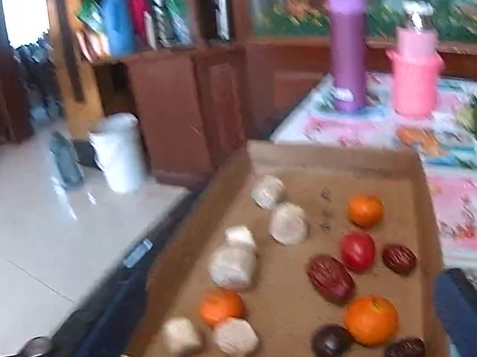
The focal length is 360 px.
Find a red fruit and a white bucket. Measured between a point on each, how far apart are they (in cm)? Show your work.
Red fruit: pixel (358, 248), depth ≈ 27.1 cm
White bucket: pixel (114, 136), depth ≈ 173.2 cm
Gap in the image plane ≈ 102.3 cm
Depth gap = 173.2 − 27.1 = 146.1 cm
Total distance = √(gap in the image plane² + depth gap²) = √(102.3² + 146.1²) = 178.4 cm
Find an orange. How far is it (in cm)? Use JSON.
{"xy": [371, 319], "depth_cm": 20.7}
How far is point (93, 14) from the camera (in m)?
1.57
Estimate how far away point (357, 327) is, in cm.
20.8
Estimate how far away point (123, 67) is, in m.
1.98
